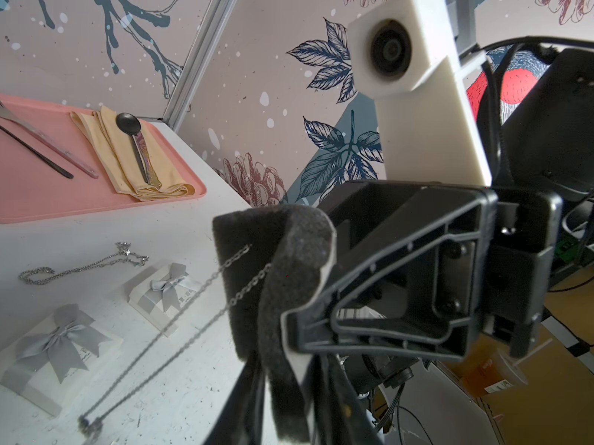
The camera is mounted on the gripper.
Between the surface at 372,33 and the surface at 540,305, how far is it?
Roughly 12.3 cm in a straight line.
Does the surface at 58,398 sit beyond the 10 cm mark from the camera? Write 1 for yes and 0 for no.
1
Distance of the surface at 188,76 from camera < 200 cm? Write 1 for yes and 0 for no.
1
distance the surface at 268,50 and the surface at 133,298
Approximately 63.3 cm.
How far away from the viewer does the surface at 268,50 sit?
Approximately 65.4 cm.
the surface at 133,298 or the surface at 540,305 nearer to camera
The surface at 540,305 is the nearer one.
